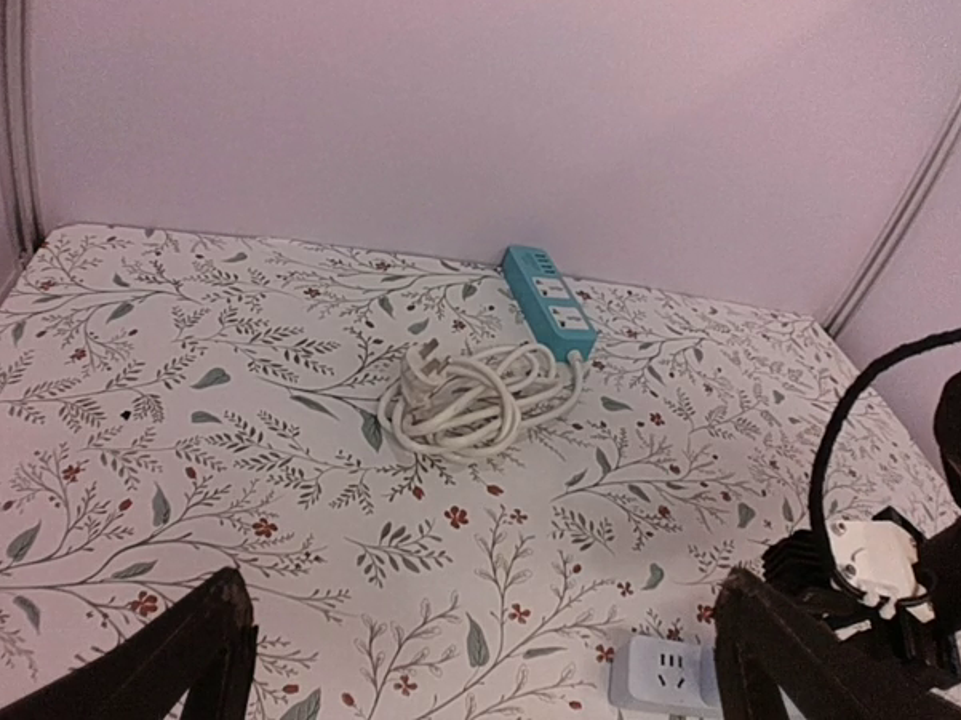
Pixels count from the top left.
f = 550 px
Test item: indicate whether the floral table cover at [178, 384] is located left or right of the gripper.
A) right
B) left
B
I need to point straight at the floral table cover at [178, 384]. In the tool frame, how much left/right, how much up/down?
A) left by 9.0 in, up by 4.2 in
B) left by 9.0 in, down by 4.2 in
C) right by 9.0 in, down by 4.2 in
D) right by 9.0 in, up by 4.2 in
B
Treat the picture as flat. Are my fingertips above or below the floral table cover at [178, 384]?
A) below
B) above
A
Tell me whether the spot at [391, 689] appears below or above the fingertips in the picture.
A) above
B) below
B
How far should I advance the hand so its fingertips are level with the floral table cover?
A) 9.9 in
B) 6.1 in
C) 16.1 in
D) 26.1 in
A
